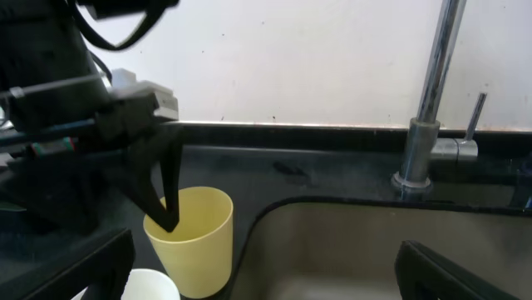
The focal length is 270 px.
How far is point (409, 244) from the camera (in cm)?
9.1
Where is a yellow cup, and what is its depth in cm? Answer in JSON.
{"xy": [194, 248], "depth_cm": 21.7}
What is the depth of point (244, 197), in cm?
40.1
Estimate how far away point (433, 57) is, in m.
0.336
